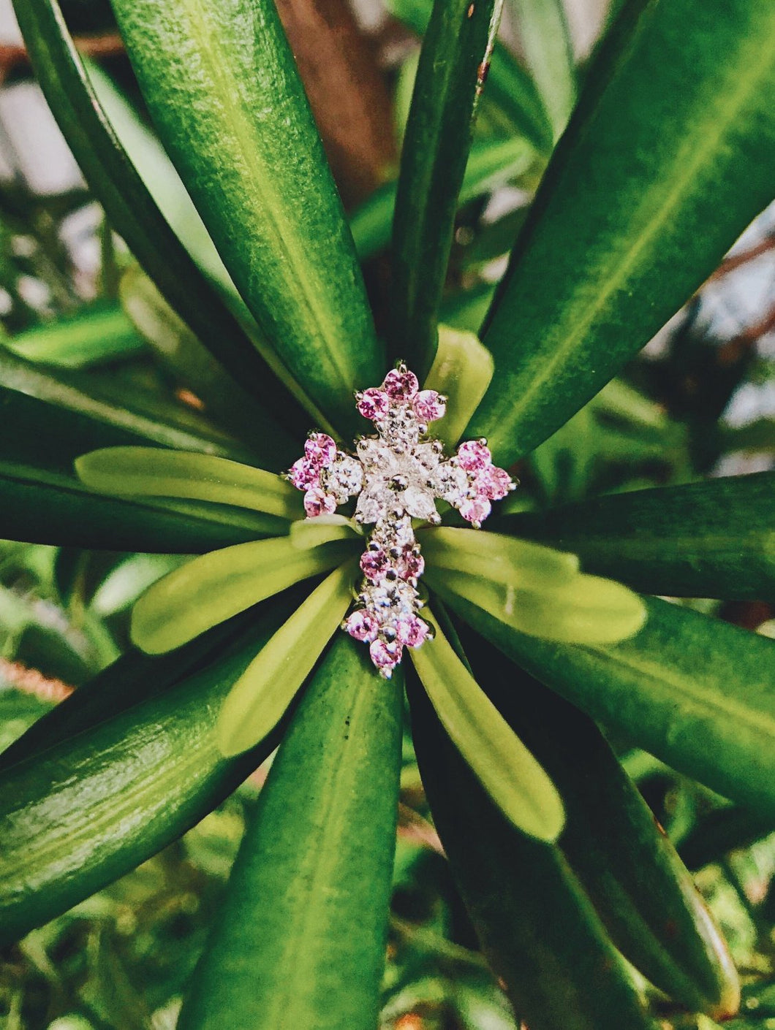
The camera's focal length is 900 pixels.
Compute the depth of the green leaf seen at (616, 844) in camera coordinates.
10.7 centimetres
What depth would a depth sensor at the camera report for the light green leaf seen at (488, 741)?
10.0 centimetres
Checking: how far is pixel (192, 148) from my camera right now?
9.9 centimetres
Measure how far the light green leaf seen at (488, 741) and the green leaf seen at (616, 844) are from each other.
2.2 centimetres
What is the range offset of pixel (499, 861) behind pixel (670, 74)?
2.4 centimetres
